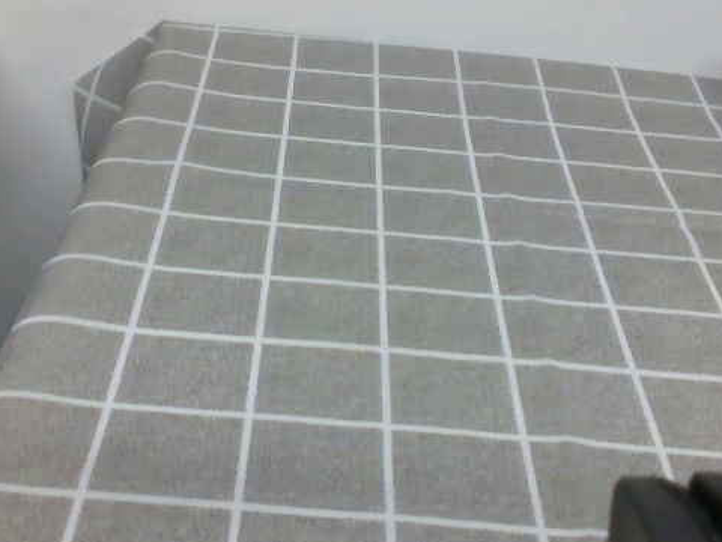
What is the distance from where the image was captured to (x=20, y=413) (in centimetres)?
31.0

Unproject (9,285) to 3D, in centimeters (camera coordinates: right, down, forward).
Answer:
(-26.7, 1.1, 68.5)

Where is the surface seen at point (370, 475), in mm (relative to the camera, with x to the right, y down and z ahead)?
(3, 70, 308)

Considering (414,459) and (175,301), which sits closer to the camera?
(414,459)

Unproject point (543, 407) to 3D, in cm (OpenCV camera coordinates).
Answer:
(6.9, 5.2, 34.4)

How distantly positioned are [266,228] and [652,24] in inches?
11.89

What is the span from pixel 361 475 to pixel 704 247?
0.744 ft

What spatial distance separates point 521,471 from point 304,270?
0.13 metres

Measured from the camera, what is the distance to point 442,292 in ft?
1.29

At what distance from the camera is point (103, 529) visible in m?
0.28

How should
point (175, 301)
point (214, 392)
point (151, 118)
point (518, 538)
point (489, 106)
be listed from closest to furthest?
point (518, 538)
point (214, 392)
point (175, 301)
point (151, 118)
point (489, 106)

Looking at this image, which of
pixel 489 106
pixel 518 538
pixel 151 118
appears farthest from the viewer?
pixel 489 106

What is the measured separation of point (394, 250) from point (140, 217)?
0.382 feet

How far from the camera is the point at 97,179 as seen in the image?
0.43 metres

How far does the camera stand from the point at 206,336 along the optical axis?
1.158ft

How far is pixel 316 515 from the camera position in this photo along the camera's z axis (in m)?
0.29

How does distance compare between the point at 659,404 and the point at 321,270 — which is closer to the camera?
the point at 659,404

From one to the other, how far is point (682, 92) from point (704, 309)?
218 mm

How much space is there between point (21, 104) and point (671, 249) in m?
0.41

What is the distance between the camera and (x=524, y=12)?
0.57m

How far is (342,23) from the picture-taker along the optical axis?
57.3 centimetres

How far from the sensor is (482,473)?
31.5 centimetres

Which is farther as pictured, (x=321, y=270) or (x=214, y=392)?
(x=321, y=270)
